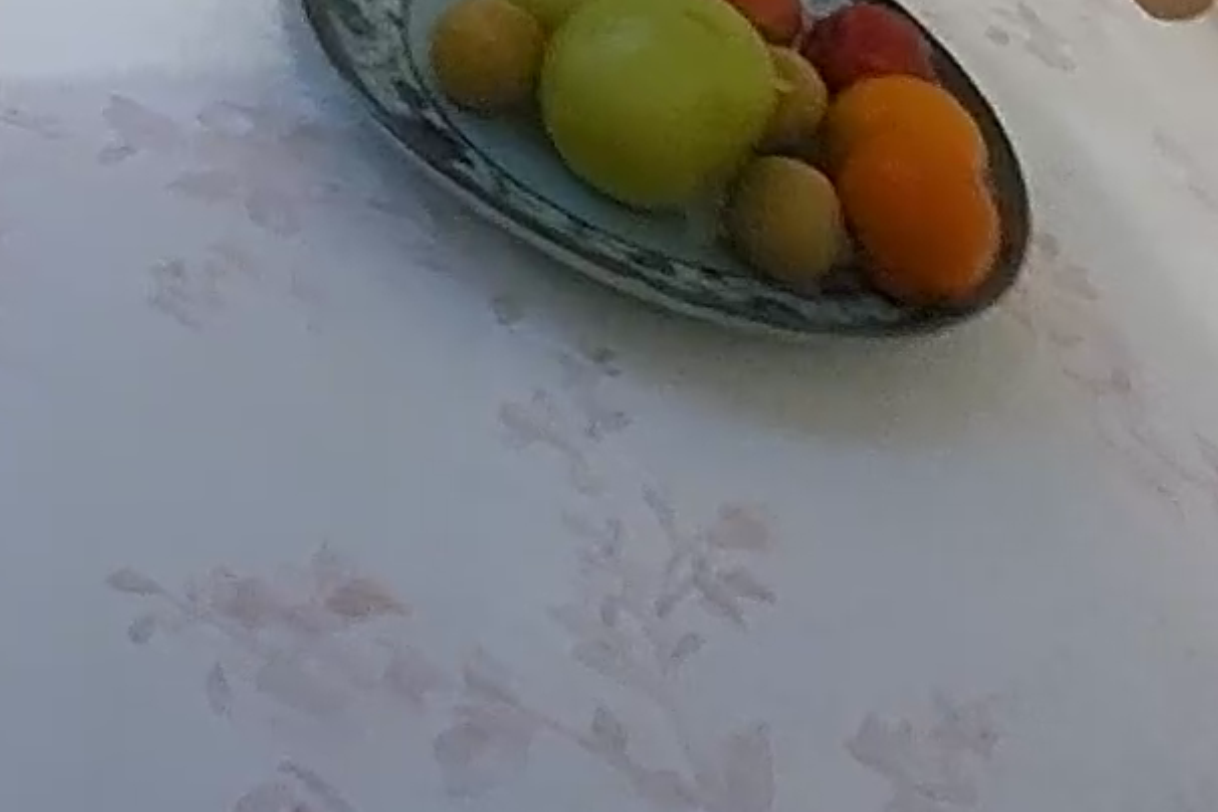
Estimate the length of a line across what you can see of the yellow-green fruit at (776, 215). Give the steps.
Actual span ≈ 2.5 cm
Edge pixels: (732, 193), (848, 251)
Apparent span = √((848 − 732)² + (251 − 193)²) = 130 px
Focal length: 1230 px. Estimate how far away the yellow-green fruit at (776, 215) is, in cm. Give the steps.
Distance from the camera = focal length × actual span ÷ apparent span = 1230 × 2.5 ÷ 130 = 23.7 cm
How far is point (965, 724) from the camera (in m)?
0.201
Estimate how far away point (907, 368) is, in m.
0.244
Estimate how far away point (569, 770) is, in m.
0.176
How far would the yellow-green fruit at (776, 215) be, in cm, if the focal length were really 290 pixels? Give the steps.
Distance from the camera = focal length × actual span ÷ apparent span = 290 × 2.5 ÷ 130 = 5.6 cm
